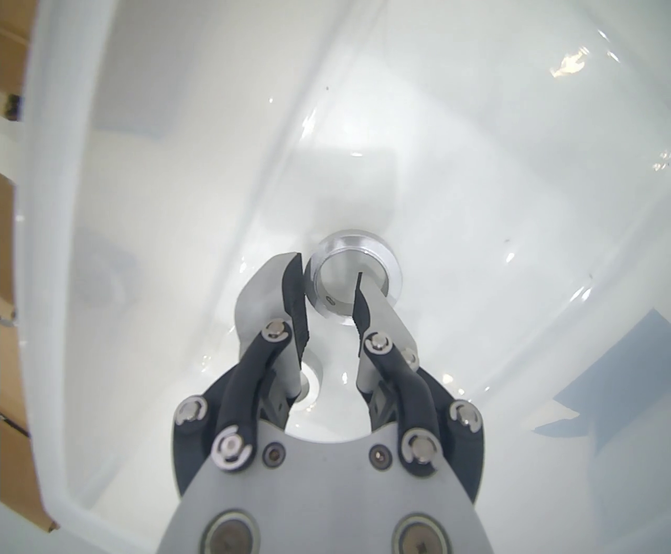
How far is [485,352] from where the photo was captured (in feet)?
0.495

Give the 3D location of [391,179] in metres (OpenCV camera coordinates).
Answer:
(0.031, -0.049, 0.121)

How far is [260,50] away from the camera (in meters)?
0.107

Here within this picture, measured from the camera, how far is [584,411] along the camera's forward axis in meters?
0.161

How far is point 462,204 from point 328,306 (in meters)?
0.085

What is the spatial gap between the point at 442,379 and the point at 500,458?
10.2 cm

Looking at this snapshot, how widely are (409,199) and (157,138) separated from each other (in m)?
0.134

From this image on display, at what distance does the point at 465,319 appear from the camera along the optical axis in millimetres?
144

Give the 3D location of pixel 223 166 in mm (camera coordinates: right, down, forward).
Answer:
(-54, -59, 127)

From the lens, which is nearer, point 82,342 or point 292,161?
point 292,161

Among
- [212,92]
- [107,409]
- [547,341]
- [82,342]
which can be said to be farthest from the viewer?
[107,409]

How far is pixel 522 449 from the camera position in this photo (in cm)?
18.1

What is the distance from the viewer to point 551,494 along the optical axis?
0.206m

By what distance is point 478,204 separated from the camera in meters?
0.121

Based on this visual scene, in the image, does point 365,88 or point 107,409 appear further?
point 107,409

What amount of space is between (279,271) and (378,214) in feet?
0.192

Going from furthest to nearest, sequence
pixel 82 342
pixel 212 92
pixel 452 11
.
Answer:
pixel 82 342 > pixel 212 92 > pixel 452 11

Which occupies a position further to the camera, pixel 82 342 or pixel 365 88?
pixel 82 342

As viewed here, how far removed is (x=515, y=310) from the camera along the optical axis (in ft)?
0.456

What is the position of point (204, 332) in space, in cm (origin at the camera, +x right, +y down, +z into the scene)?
(-8.3, 3.5, 16.8)

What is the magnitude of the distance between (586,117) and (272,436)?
0.582 feet

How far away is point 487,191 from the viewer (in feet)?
0.387

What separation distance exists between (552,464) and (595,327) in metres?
0.136
